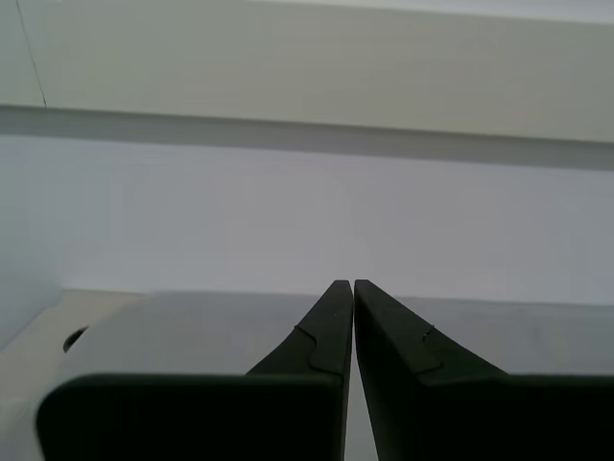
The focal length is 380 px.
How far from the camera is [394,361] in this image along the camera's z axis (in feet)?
0.218

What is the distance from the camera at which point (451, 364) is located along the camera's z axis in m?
0.060

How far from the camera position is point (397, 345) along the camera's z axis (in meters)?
0.067

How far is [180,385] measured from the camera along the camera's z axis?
0.112 feet

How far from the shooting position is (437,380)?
0.179 ft

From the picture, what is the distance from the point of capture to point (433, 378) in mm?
55

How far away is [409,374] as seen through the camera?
60mm
